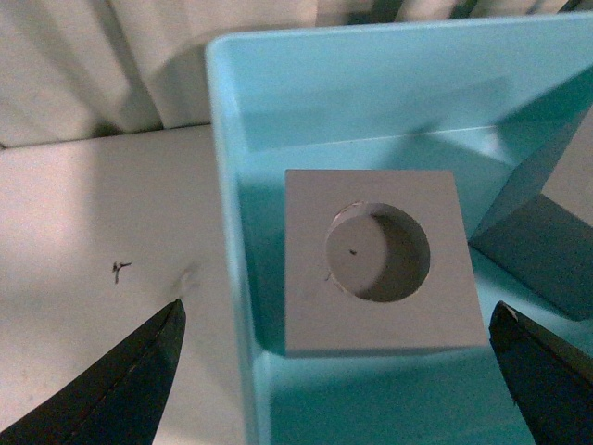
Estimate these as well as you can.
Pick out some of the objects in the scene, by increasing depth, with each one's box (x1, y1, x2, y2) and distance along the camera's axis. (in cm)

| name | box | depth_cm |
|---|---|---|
| gray block with hole | [284, 170, 487, 357] | 18.2 |
| gray block with hole | [471, 108, 593, 320] | 21.4 |
| beige curtain | [0, 0, 566, 148] | 22.3 |
| blue plastic bin | [207, 14, 593, 445] | 28.5 |

